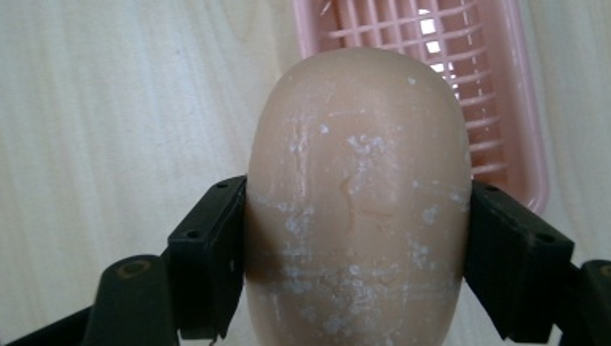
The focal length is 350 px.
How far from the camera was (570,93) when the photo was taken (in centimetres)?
15.7

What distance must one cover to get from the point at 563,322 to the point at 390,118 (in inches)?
2.04

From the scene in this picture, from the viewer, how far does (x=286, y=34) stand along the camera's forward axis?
16.5cm

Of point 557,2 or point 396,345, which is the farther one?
point 557,2

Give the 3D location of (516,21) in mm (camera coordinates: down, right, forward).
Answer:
(-57, 79, 127)

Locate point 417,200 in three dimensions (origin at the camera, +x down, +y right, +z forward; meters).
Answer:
(0.006, 0.024, 0.073)

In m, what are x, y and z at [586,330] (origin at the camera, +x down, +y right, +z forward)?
(0.027, 0.048, 0.057)

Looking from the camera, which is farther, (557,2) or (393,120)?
(557,2)

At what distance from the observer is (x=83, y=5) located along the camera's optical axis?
0.17 m

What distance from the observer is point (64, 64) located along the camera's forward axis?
174 millimetres

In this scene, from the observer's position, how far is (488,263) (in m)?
0.08

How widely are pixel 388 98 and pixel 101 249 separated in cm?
16.6

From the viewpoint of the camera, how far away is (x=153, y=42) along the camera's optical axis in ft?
0.56

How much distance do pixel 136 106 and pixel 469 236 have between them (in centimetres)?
15.9

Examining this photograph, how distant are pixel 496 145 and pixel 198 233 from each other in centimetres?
12.6

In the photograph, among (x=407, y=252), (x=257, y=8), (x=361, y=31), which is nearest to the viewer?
(x=407, y=252)

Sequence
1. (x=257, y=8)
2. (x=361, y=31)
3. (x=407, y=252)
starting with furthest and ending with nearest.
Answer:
(x=257, y=8) > (x=361, y=31) > (x=407, y=252)

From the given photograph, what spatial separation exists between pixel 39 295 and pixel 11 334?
0.96 inches

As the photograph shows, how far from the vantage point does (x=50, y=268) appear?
17.8 centimetres

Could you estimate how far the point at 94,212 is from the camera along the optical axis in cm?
17.5

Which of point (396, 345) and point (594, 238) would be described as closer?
point (396, 345)

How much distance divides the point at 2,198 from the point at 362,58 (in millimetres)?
196

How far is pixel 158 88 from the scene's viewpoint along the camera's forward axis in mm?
171
